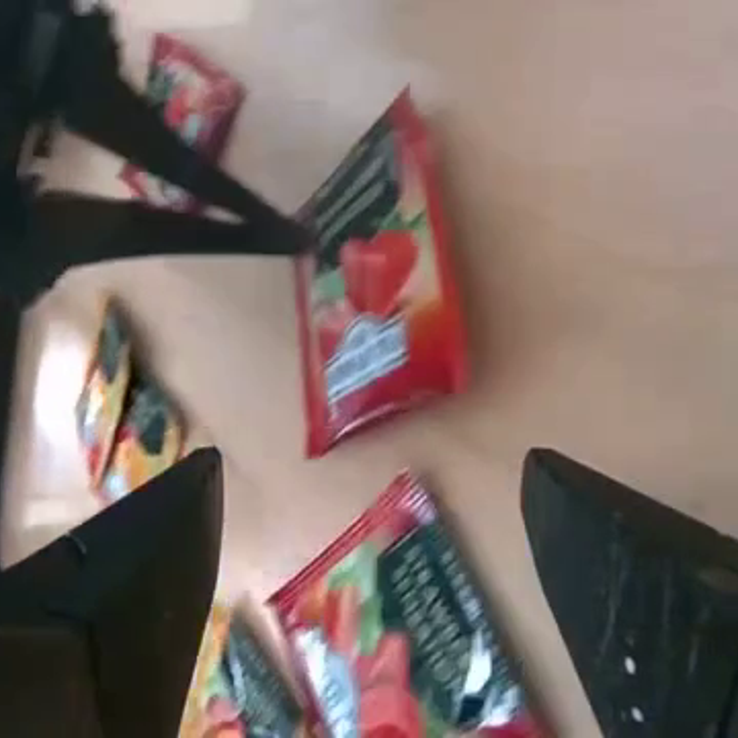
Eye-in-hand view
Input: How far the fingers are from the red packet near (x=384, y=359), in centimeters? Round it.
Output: ~6 centimeters
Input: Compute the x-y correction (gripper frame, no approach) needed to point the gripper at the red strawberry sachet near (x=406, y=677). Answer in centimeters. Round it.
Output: right by 1 centimeter; down by 7 centimeters
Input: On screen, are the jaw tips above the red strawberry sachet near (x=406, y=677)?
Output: yes
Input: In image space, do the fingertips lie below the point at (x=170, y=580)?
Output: no
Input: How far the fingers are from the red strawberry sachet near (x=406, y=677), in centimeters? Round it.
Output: ~7 centimeters
